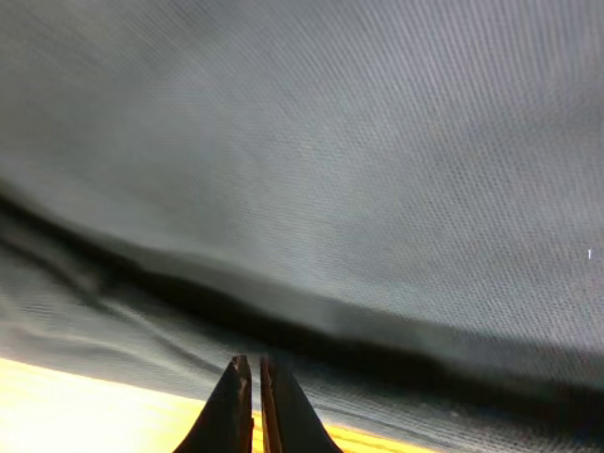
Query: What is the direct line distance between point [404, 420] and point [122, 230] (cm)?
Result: 10.1 cm.
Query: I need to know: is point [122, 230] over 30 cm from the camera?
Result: Nope.
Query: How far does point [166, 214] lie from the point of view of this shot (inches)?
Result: 4.3 in.
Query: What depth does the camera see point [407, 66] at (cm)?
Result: 7.8 cm.
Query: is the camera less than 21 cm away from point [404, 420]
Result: Yep.
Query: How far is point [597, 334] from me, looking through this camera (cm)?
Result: 10.2 cm.
